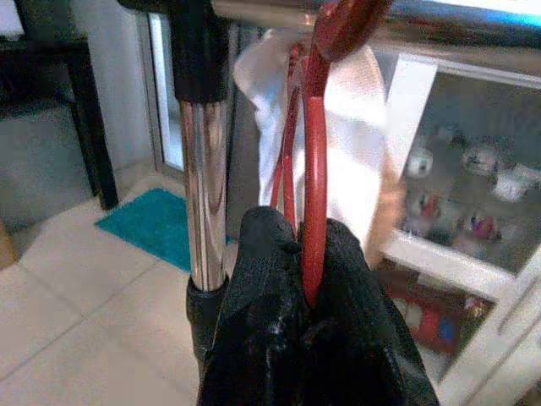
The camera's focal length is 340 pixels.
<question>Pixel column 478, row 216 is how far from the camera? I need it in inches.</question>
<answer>25.0 in, roughly.</answer>
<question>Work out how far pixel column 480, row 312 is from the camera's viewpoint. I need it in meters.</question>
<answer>0.736 m or so.</answer>
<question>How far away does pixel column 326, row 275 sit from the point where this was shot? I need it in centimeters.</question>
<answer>About 6.5 cm.</answer>
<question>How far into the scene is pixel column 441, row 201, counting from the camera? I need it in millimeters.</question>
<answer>That's 663 mm.</answer>
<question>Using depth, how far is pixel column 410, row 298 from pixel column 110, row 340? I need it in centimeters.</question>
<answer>About 83.1 cm apart.</answer>
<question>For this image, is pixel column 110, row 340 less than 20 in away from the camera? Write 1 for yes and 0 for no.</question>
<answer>0</answer>
